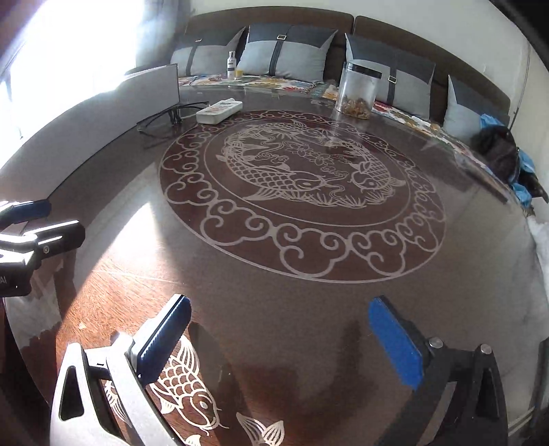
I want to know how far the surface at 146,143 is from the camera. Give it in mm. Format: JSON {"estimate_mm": 243}
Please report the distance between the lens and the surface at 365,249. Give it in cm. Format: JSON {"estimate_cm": 15.3}
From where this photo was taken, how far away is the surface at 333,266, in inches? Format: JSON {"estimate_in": 5.6}
